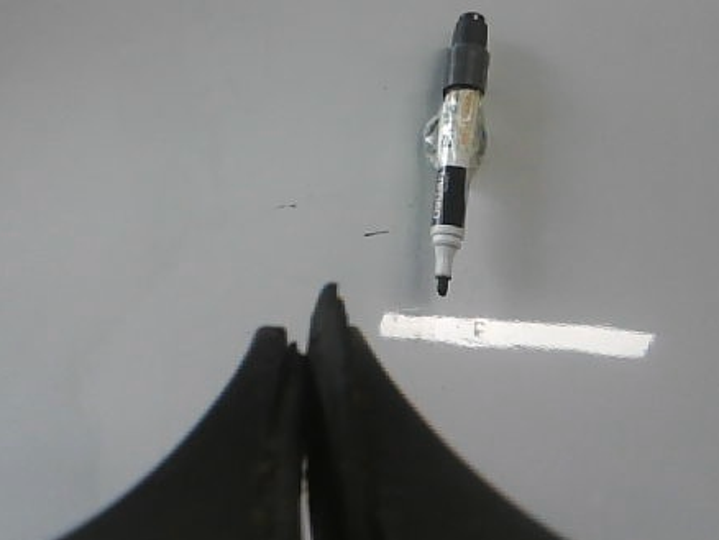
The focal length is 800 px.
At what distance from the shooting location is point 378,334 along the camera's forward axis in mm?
375

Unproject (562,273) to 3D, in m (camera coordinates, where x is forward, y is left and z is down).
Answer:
(0.384, -0.094, 0.001)

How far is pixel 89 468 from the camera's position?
0.359 meters

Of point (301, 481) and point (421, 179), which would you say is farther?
point (421, 179)

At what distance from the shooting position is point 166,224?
37.8 cm

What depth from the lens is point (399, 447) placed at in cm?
8.9

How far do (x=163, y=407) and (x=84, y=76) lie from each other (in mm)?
167

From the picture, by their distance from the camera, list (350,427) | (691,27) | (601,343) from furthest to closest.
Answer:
(691,27) → (601,343) → (350,427)

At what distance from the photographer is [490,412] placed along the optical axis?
0.372 metres

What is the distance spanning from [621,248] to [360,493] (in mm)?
332

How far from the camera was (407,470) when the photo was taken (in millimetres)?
83

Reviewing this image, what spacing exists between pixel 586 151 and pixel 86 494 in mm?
279

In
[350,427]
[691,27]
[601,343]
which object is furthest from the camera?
[691,27]

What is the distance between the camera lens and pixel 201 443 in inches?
3.44

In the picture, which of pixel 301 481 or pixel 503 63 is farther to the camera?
pixel 503 63

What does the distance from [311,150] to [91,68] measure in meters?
0.119

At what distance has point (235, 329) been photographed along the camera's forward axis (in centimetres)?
37.2

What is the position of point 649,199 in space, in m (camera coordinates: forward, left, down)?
(0.391, -0.137, -0.034)

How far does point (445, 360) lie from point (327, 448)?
0.279m

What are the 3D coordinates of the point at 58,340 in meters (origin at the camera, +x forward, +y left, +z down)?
(0.367, 0.138, 0.032)

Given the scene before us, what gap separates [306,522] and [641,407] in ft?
1.008

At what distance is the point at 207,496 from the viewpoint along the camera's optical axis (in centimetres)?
7.5
